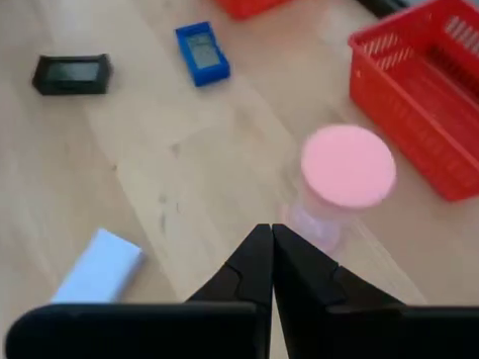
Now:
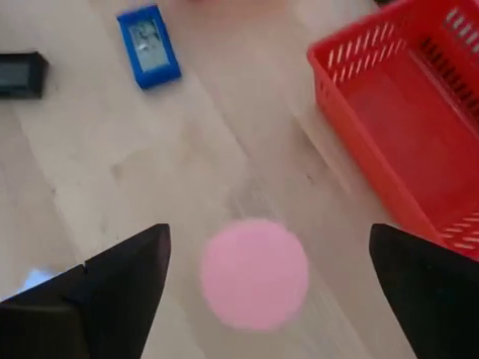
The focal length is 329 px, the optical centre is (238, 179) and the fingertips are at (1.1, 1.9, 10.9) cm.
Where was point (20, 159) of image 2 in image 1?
[85, 141]
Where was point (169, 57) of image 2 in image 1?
[220, 59]
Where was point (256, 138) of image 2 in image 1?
[299, 122]
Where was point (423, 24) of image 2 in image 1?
[427, 35]
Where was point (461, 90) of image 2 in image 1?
[473, 87]
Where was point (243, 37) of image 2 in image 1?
[280, 49]
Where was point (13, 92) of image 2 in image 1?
[80, 88]
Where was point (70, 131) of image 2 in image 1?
[130, 119]
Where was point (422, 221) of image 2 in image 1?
[473, 168]
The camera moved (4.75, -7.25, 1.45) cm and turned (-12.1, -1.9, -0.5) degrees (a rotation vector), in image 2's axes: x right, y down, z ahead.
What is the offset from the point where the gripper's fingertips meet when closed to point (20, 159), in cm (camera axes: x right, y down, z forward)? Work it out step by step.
Match in image 1: (85, 141)
Lens distortion: small
Corrected for the turn = (85, 141) rotated by (12.1, 1.9, 0.5) degrees = (92, 68)
Disparity in y = 68 - 159 = -91 px
Pixels from centre = 68 - 179 = -111 px
Depth = (focal length * move down - pixels from centre * move ahead) / disparity = (329 * (-7.25) - (-111) * 1.45) / (-91) = (-2385.25 - (-160.95)) / (-91) = -2224.3 / (-91) = 24.4 cm
Right of the camera ≈ -16.3 cm
Down from the camera ≈ -1.6 cm
Offset = (right, down, depth) - fingertips = (-16.3, -1.6, 24.4) - (1.1, 1.9, 10.9) = (-17.4, -3.5, 13.5) cm
Between the fingers? no
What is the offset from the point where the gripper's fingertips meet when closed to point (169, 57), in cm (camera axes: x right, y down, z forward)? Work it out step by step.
Match in image 1: (220, 59)
Lens distortion: small
Corrected for the turn = (220, 59) rotated by (12.1, 1.9, 0.5) degrees = (231, -28)
Disparity in y = -28 - 57 = -85 px
Pixels from centre = -28 - 179 = -207 px
Depth = (focal length * move down - pixels from centre * move ahead) / disparity = (329 * (-7.25) - (-207) * 1.45) / (-85) = (-2385.25 - (-300.15)) / (-85) = -2085.1 / (-85) = 24.5 cm
Right of the camera = (x - centre x) * depth / focal length = (169 - 238) * 24.5 / 329 = -5.1 cm
Down from the camera = (y - centre y) * depth / focal length = (57 - 179) * 24.5 / 329 = -9.1 cm
Offset = (right, down, depth) - fingertips = (-5.1, -9.1, 24.5) - (1.1, 1.9, 10.9) = (-6.2, -11.0, 13.6) cm
Between the fingers? no
